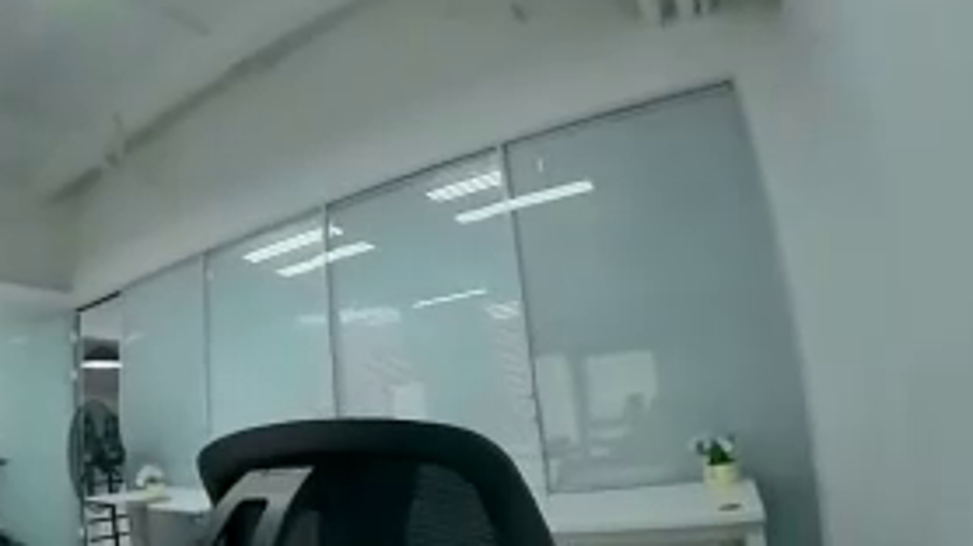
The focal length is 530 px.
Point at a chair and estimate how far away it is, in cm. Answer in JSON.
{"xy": [393, 502], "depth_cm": 36.2}
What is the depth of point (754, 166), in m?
1.917
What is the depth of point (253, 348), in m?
2.951
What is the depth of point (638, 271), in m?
2.078
